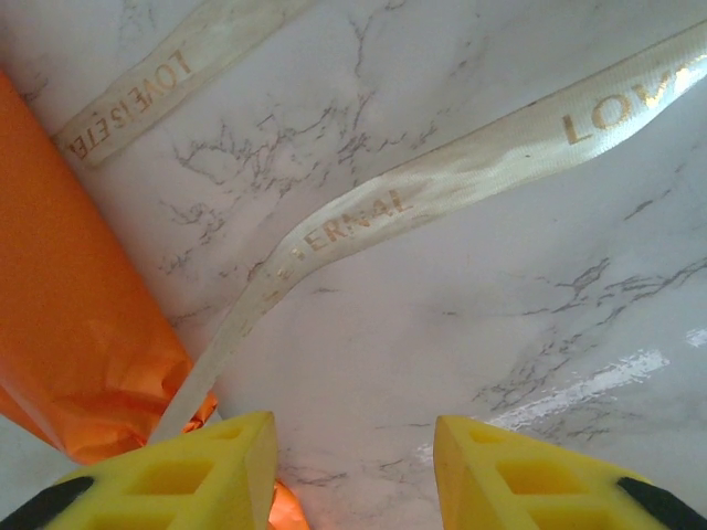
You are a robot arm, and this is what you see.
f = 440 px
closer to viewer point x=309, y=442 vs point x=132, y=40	Point x=132, y=40.
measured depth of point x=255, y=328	20.1cm.
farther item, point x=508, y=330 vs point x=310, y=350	Point x=310, y=350.
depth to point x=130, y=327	18.7cm.
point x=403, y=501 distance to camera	20.2cm.
